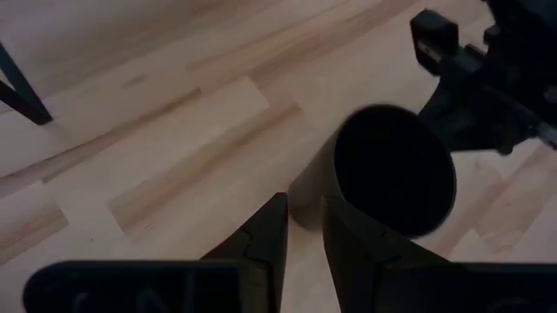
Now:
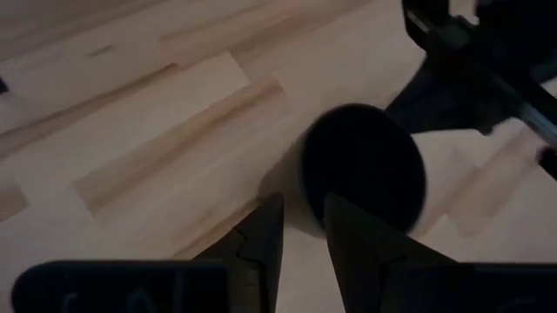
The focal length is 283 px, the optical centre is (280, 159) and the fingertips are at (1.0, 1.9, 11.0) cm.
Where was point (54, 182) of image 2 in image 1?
[91, 202]
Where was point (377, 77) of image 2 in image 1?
[394, 94]
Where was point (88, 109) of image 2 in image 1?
[121, 135]
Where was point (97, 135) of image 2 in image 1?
[128, 157]
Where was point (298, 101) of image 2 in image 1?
[317, 119]
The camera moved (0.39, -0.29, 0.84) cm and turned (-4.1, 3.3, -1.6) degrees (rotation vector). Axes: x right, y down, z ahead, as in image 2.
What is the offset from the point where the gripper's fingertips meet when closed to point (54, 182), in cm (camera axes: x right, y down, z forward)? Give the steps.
Same point in image 1: (91, 202)
Lens distortion: small, but the point shifts too little to triangulate reliably
Depth ≈ 22.1 cm
Right of the camera ≈ -17.9 cm
Down from the camera ≈ 1.8 cm
From the fingertips = (right, down, depth) − fingertips = (-17.9, 1.8, 22.1) − (1.0, 1.9, 11.0) = (-18.9, -0.1, 11.1) cm
Between the fingers? no
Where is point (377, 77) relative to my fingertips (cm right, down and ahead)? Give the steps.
Same point in image 1: (394, 94)
Lens distortion: small
With the camera's turn undone = (394, 94) rotated by (4.1, -3.3, 1.6) degrees = (379, 77)
Disparity in x = 379 − 377 = 2 px, too small to triangulate
Depth ≈ 32.9 cm
Right of the camera = (x − centre x) × depth / focal length = (377 − 280) × 32.9 / 283 = 11.3 cm
Down from the camera = (y − centre y) × depth / focal length = (77 − 159) × 32.9 / 283 = -9.5 cm
From the fingertips = (right, down, depth) − fingertips = (11.3, -9.5, 32.9) − (1.0, 1.9, 11.0) = (10.3, -11.4, 21.9) cm
Between the fingers? no
